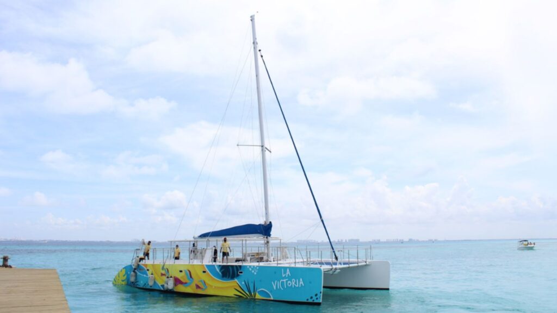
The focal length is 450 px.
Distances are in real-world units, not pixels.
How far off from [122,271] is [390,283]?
13216 millimetres

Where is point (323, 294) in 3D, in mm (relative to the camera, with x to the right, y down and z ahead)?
(1709, 5273, 17297)

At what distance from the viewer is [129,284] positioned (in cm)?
2031

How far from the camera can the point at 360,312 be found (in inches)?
552

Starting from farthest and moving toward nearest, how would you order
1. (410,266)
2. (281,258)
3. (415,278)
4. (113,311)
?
1. (410,266)
2. (415,278)
3. (281,258)
4. (113,311)

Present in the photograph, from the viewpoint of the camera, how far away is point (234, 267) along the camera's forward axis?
15.8m

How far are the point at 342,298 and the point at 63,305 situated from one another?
10.5 meters

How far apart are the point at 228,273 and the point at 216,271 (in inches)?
23.3

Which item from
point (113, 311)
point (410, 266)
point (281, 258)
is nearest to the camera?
point (113, 311)

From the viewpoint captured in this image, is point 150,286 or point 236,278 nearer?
point 236,278

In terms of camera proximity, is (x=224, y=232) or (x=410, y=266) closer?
(x=224, y=232)

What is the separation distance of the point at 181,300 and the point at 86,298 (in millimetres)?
4785

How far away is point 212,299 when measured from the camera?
642 inches

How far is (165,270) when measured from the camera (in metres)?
18.3

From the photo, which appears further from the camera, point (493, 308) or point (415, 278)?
point (415, 278)

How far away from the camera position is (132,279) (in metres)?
20.0

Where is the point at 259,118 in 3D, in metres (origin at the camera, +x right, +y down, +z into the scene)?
(-0.76, -1.53, 18.33)

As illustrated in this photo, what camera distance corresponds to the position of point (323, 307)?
1474 cm

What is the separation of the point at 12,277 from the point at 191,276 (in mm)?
6439

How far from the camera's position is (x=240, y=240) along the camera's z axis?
56.3 ft

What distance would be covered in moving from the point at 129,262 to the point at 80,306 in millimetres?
32045

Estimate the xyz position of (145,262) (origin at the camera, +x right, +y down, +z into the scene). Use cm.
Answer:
(-575, 460, 1964)

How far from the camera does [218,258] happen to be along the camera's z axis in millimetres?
17516
